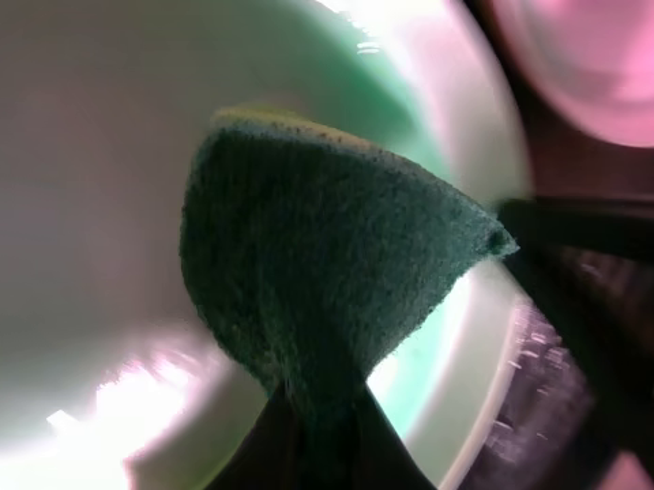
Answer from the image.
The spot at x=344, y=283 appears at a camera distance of 8.5 centimetres.
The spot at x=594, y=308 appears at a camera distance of 11.2 centimetres.
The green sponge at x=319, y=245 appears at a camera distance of 8.4 centimetres.
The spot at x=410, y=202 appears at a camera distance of 8.5 centimetres.
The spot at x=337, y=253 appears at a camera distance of 8.4 centimetres.
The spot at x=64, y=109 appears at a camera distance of 8.3 centimetres.
